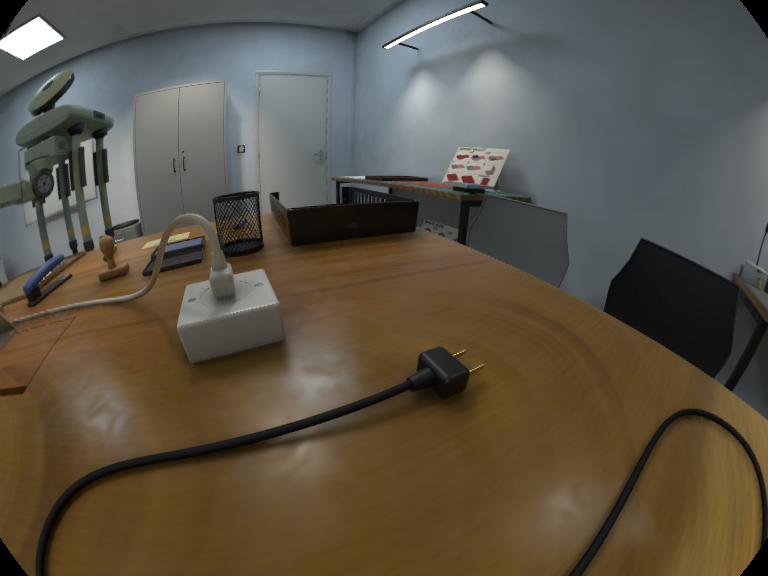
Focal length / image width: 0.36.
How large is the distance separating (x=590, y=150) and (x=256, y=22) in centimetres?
334.9

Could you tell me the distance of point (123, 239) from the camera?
1.62 metres

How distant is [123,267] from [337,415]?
1.543ft

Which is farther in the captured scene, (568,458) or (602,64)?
(602,64)

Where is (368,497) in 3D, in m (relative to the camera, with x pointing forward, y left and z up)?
(0.103, 0.007, -0.098)

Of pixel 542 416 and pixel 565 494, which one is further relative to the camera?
pixel 542 416

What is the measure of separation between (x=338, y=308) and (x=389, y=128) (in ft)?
8.63

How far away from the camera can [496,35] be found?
1.14 m

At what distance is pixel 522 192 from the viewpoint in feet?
4.70

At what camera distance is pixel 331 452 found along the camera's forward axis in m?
0.13

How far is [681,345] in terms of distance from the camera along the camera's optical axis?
40.0 cm

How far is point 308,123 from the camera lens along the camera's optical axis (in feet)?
8.69

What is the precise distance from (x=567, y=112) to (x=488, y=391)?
1.59 metres

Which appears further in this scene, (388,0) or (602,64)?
(388,0)

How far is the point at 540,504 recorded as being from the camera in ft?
0.29

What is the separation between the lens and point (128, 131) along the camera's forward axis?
1.59 metres

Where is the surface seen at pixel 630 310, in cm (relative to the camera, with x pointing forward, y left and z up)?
(55.5, -69.1, -6.3)

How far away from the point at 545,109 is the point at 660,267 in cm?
115.3

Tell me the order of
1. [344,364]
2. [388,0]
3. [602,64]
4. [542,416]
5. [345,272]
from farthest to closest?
[388,0] > [602,64] > [345,272] > [344,364] > [542,416]

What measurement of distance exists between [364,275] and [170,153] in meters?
2.54

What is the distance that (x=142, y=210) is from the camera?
171.4cm

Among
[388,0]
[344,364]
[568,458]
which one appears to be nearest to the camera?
[568,458]

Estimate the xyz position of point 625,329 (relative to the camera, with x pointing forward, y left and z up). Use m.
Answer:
(0.225, -0.272, -0.047)
